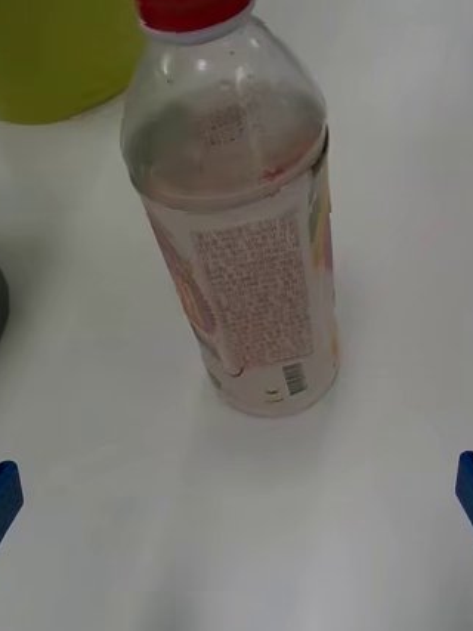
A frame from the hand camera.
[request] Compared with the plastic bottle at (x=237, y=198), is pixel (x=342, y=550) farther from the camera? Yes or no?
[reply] yes
